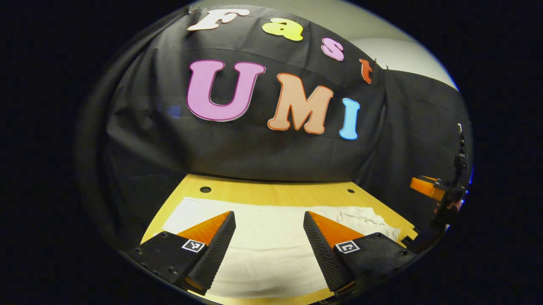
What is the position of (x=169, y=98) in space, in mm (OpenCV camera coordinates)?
(-431, -273, 413)

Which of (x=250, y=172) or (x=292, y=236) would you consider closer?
(x=292, y=236)

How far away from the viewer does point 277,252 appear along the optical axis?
27.7cm

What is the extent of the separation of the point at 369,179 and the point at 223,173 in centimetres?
89.2

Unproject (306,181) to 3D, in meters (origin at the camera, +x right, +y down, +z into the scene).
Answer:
(0.204, 0.174, 0.740)

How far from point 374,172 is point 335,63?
0.773 meters

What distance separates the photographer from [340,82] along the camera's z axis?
0.533 meters

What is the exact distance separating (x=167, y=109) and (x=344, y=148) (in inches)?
35.29

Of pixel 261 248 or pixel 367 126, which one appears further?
pixel 367 126

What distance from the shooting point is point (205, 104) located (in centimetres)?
46.5

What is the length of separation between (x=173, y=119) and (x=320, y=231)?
0.639 meters

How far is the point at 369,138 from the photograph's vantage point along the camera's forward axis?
63.7 centimetres

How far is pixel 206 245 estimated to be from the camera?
6.9 cm

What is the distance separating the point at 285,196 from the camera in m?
0.587

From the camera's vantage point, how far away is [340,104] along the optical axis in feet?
1.894

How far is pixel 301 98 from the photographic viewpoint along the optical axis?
542 mm

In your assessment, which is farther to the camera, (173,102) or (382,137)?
(382,137)

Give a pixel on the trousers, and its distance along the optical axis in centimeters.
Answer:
(271, 254), 26.7 centimeters
